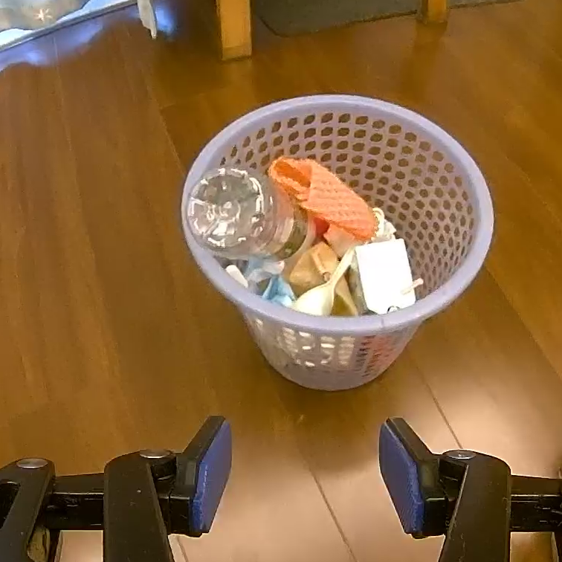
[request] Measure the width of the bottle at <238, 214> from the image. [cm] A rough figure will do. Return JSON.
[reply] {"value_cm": 6}
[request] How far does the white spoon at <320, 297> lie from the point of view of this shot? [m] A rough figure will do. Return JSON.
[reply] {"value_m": 0.48}
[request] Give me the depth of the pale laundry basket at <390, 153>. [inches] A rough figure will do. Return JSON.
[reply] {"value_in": 20}
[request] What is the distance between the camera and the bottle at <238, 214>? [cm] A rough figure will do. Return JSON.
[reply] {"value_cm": 38}
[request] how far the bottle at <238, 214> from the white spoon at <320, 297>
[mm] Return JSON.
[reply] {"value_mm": 130}
